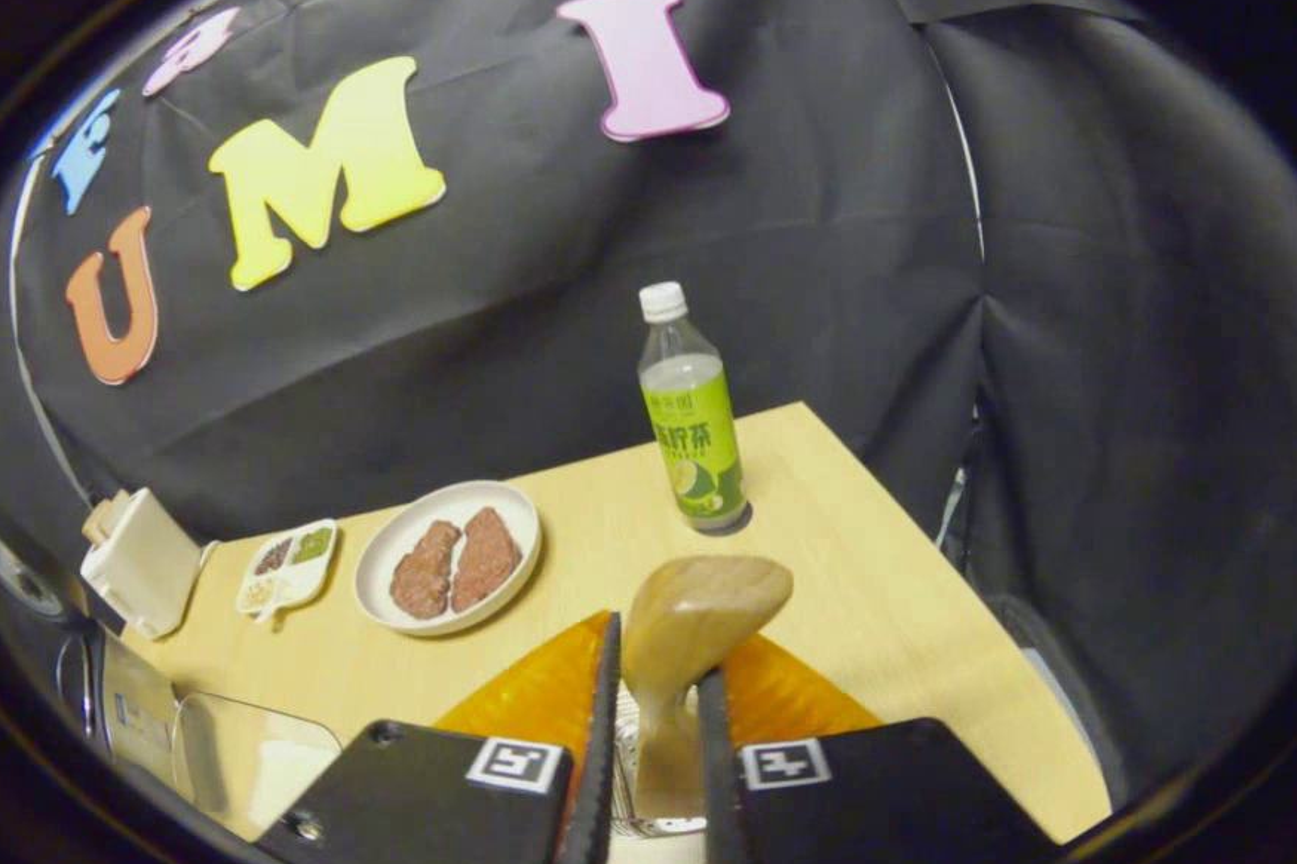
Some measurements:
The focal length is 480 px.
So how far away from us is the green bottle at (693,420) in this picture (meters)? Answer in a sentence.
Measured from the camera, the green bottle at (693,420) is 0.334 m away.
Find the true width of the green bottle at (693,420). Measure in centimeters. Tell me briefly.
The green bottle at (693,420) is approximately 6.0 cm in width.
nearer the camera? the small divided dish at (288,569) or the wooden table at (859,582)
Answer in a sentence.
The small divided dish at (288,569) and the wooden table at (859,582) differ in depth, and the closer of them is the wooden table.
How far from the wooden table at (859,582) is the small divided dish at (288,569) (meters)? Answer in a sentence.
A straight line from the small divided dish at (288,569) to the wooden table at (859,582) would be 0.608 m long.
